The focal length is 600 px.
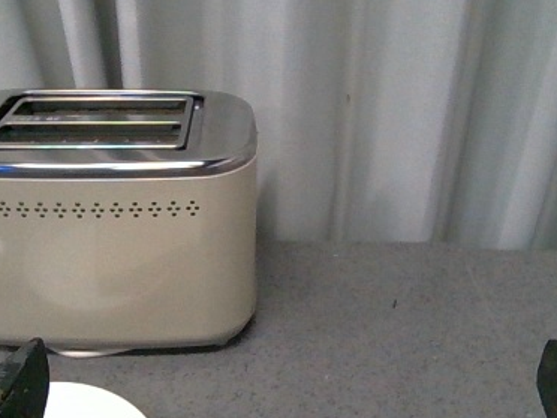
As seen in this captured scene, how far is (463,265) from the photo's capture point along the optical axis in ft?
2.105

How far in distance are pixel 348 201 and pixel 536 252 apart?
0.694ft

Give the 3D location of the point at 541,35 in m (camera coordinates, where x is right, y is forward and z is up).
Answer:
(0.246, 0.582, 0.163)

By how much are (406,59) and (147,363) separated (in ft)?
1.221

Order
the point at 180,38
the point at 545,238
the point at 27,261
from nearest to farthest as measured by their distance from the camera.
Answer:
the point at 27,261
the point at 180,38
the point at 545,238

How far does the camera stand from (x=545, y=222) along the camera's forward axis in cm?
68.9

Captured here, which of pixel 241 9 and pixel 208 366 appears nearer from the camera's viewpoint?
pixel 208 366

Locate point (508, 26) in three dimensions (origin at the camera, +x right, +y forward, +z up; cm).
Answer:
(22.2, 59.9, 17.7)

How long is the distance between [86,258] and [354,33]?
351 millimetres

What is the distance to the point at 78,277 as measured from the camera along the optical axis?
44.5cm

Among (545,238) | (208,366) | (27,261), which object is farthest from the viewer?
(545,238)

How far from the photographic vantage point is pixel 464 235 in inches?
28.00

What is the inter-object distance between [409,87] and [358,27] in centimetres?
7.9

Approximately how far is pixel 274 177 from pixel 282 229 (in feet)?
0.219

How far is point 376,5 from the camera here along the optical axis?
588mm

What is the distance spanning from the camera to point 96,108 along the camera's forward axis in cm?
50.4

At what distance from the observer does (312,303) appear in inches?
22.47

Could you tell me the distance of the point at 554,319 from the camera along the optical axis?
56.5 cm

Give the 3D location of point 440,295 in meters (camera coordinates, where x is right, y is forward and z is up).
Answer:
(0.157, 0.590, -0.085)

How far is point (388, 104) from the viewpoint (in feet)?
2.039

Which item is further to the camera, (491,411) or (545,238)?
(545,238)

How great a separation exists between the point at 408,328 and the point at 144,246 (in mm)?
254

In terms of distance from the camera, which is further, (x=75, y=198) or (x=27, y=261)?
(x=27, y=261)
